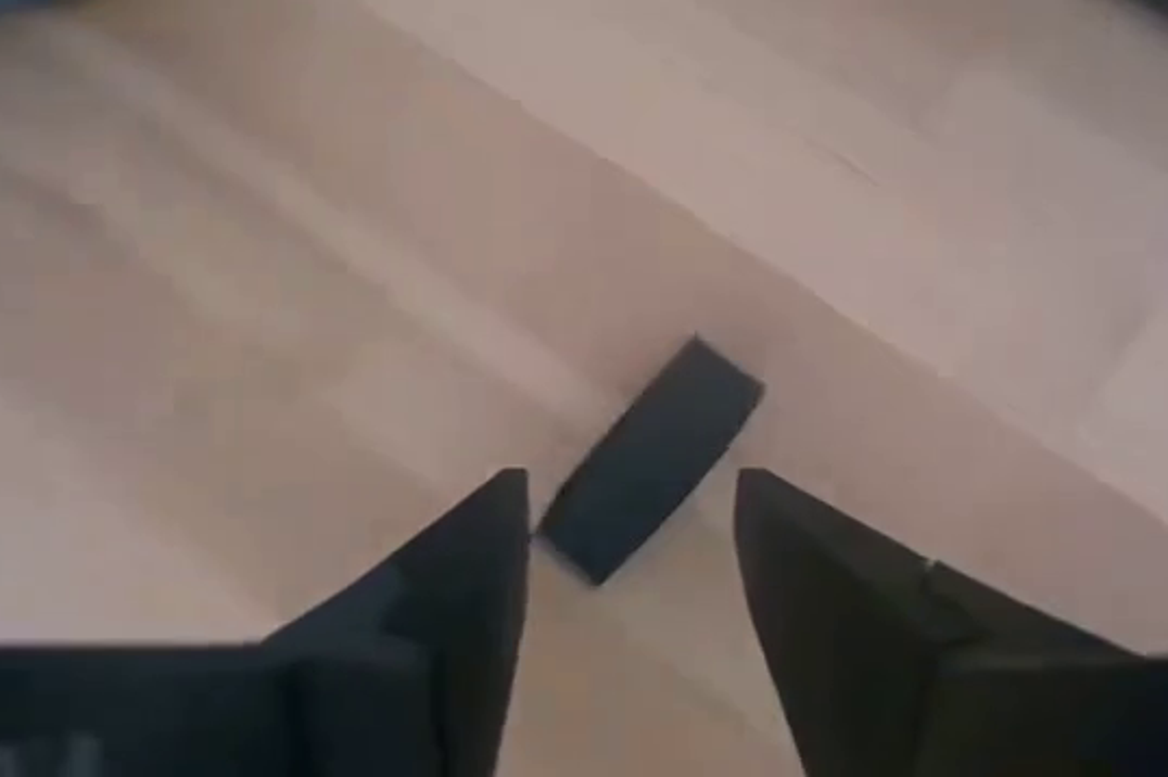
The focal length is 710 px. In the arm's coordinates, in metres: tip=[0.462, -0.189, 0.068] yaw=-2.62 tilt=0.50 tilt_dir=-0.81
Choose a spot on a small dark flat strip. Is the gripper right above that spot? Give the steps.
Small dark flat strip: at (648, 456)
Going straight down, the gripper lands at: (628, 494)
Error right in the image: about 0.004 m
Error up in the image: about 0.009 m
Image right, in the arm's axes = (cos(yaw), sin(yaw)) = (cos(-2.62), sin(-2.62)) = (-0.867, -0.498)
Image up, in the arm's axes = (-sin(yaw), cos(yaw)) = (0.498, -0.867)
Move = error right * image right + error up * image up = 0.004 * (-0.867, -0.498) + 0.009 * (0.498, -0.867) = (0.001, -0.010) m
New position = tip + move = (0.462, -0.189) + (0.001, -0.010) = (0.463, -0.199) m
Distance to move = sqrt(0.001^2 + (-0.010)^2) = 0.010 m
Lined up (within 0.02 m)? 0.010 < 0.02, so yes
